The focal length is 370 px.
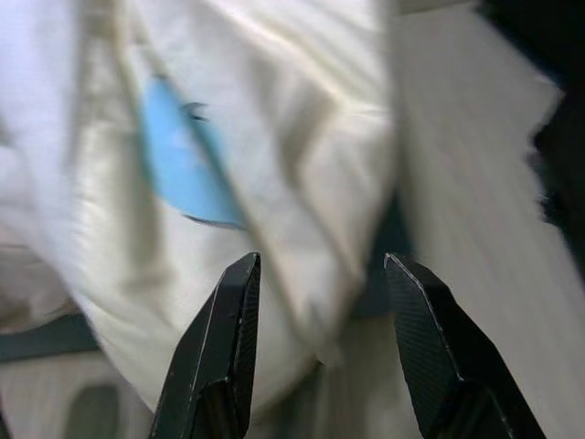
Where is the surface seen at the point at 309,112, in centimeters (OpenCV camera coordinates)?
(0.9, -5.3, 19.4)

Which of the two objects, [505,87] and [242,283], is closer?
[242,283]

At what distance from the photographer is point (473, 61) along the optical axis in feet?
2.900

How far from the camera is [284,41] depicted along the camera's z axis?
0.746 ft

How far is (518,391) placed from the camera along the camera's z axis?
6.5 centimetres

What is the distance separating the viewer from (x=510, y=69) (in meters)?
0.865

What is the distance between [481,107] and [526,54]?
18.8cm

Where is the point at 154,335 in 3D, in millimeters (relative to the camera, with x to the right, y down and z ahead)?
(-48, 43, 129)

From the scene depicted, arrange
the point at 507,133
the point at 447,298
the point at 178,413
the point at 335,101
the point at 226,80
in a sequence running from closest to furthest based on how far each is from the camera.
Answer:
the point at 178,413 < the point at 447,298 < the point at 226,80 < the point at 335,101 < the point at 507,133

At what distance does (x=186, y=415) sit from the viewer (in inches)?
2.41

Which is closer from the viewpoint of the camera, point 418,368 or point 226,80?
point 418,368

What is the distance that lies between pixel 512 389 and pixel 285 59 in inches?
7.46

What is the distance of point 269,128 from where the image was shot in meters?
0.167

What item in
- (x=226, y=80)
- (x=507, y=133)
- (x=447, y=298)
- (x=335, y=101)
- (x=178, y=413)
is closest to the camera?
(x=178, y=413)

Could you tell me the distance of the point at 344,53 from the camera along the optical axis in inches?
8.83

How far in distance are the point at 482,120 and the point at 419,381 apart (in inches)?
34.65

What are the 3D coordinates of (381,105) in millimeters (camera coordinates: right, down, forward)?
(50, -60, 206)

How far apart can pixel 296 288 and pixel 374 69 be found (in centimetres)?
14.2

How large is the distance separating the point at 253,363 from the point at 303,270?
0.066 m

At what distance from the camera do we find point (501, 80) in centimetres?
85.6

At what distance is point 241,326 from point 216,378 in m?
0.013

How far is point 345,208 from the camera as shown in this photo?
18.1cm

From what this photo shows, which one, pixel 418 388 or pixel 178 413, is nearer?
pixel 178 413
